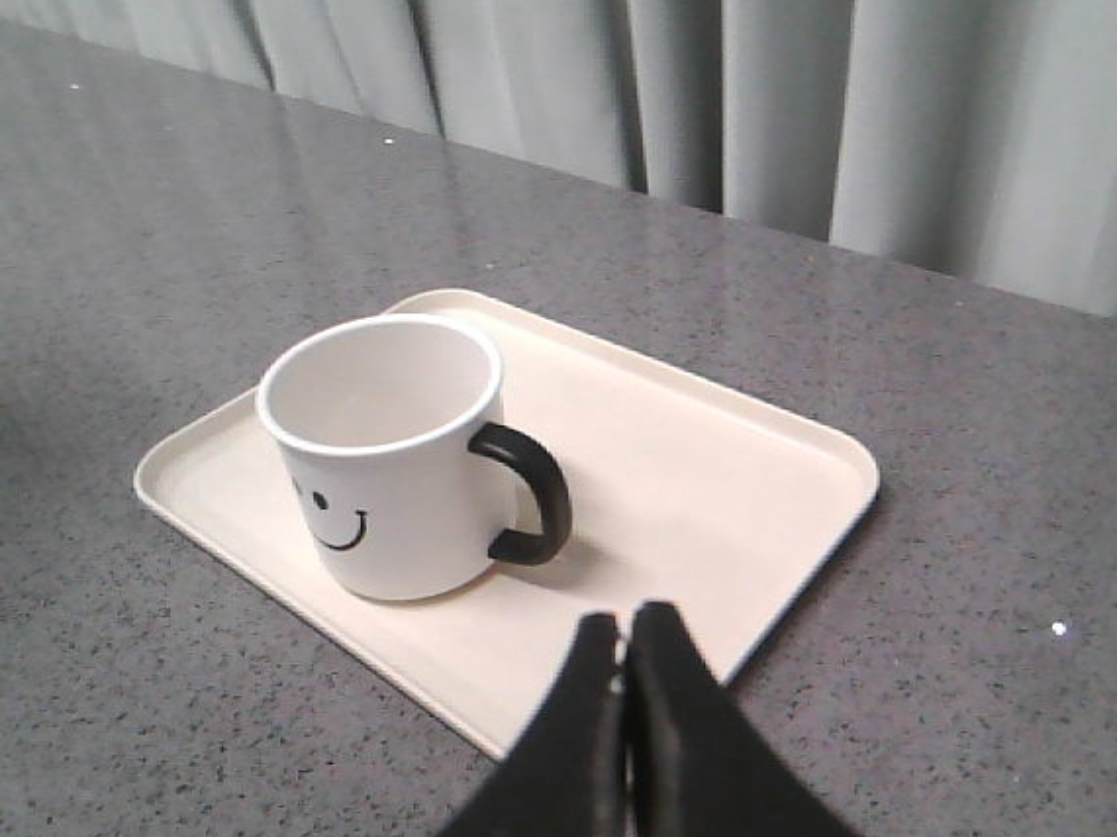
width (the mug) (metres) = 0.083
